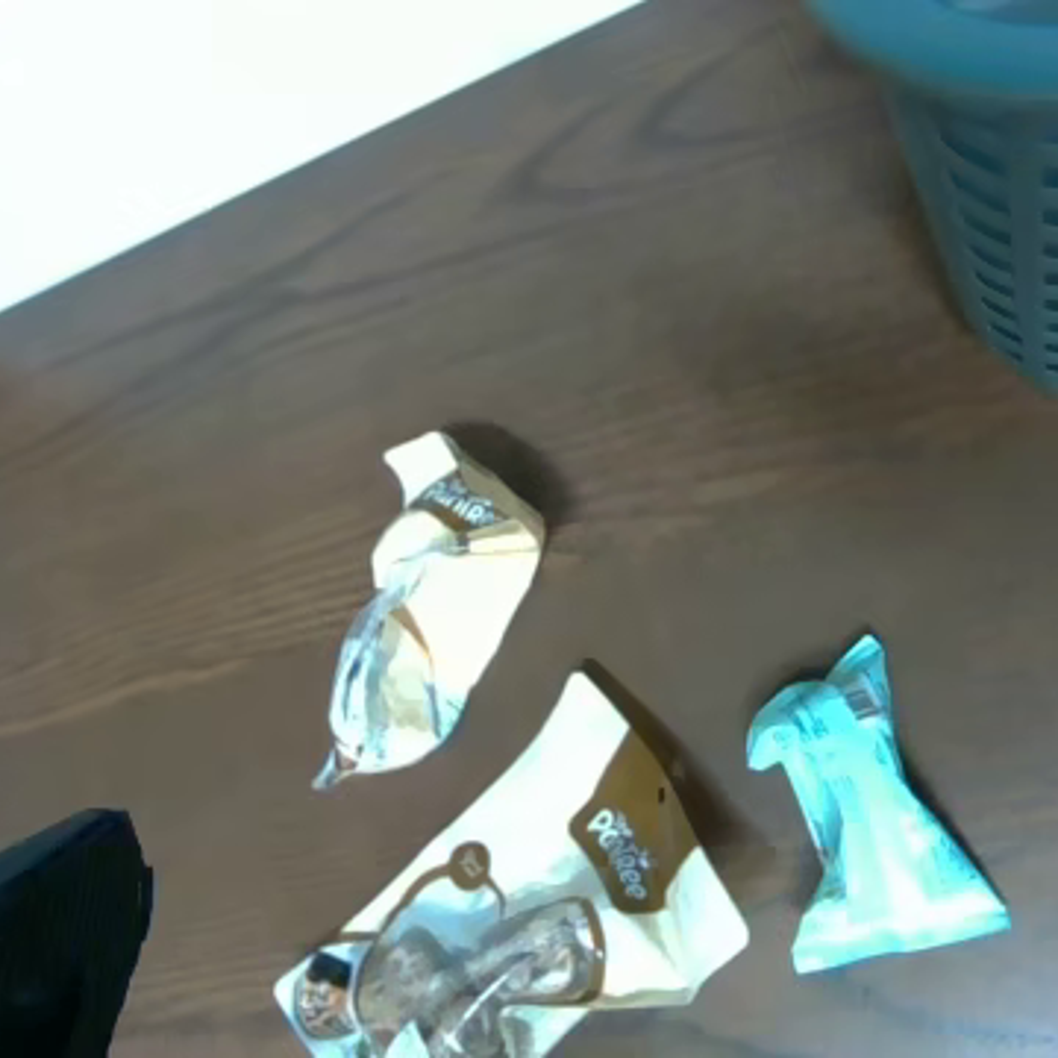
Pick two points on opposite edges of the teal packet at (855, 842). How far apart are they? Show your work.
Actual span ≈ 11.3 cm
Opposite edges: (783, 691), (907, 951)
Span in pixels = √((907 - 783)² + (951 - 691)²) = 288 px
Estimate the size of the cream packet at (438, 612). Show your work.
Actual span ≈ 16.2 cm
Opposite edges: (403, 766), (472, 463)
Span in pixels = √((472 - 403)² + (766 - 463)²) = 311 px
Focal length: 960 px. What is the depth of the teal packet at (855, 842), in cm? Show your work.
Depth = focal length × actual span / span in pixels = 960 × 11.3 / 288 = 37.7 cm
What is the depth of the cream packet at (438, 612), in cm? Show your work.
Depth = focal length × actual span / span in pixels = 960 × 16.2 / 311 = 50.0 cm
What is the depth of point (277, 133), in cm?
65.3
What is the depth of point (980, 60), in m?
0.206
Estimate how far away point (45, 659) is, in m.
0.634
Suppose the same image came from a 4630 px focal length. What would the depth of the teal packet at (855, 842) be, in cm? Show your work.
Depth = focal length × actual span / span in pixels = 4630 × 11.3 / 288 = 181.7 cm
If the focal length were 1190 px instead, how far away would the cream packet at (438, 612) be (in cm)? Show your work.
Depth = focal length × actual span / span in pixels = 1190 × 16.2 / 311 = 62.0 cm
